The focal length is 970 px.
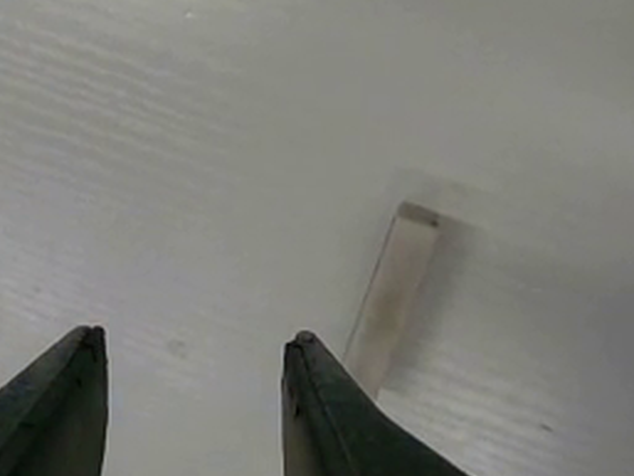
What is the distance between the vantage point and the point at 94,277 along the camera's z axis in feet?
0.95

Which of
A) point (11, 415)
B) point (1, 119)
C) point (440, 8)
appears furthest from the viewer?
point (1, 119)

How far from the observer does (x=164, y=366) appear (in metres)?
0.29

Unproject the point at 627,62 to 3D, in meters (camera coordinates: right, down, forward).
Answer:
(0.079, -0.045, 0.254)

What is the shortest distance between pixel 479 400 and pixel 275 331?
0.202ft

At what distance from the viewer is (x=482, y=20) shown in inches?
10.08

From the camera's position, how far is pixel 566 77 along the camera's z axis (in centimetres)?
25.7

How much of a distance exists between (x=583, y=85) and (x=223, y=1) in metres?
0.10

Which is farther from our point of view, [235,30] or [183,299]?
[183,299]

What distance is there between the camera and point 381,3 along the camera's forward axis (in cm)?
25.8

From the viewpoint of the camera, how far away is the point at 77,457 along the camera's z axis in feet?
0.42

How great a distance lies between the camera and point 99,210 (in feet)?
0.93

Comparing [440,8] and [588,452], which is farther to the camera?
[588,452]

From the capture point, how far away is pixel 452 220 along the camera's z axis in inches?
10.62

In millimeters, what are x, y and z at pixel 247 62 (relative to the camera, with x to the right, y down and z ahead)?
(-19, -48, 267)

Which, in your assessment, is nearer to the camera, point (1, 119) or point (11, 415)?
point (11, 415)

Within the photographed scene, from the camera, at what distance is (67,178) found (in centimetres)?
28.2

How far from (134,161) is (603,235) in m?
0.13

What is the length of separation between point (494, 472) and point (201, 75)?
142mm

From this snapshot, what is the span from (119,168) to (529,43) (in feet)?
0.39

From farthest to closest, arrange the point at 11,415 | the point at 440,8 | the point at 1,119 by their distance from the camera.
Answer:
the point at 1,119, the point at 440,8, the point at 11,415

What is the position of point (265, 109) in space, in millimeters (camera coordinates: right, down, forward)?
(-15, -36, 269)

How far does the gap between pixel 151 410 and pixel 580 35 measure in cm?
16.4
